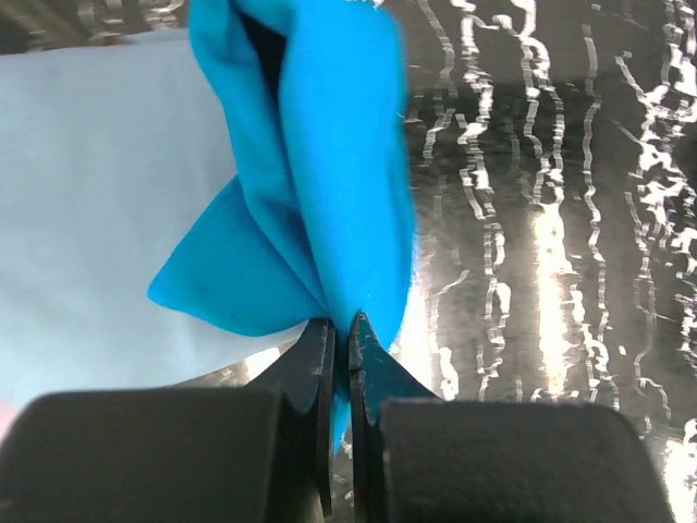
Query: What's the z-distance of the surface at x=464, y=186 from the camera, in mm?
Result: 343
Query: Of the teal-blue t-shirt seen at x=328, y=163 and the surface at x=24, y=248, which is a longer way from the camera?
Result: surface at x=24, y=248
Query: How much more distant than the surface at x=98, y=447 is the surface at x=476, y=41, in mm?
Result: 295
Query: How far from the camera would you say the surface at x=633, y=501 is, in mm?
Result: 29
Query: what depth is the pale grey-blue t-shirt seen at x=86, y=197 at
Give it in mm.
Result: 244
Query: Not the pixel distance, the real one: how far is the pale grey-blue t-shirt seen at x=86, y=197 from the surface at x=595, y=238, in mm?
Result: 387
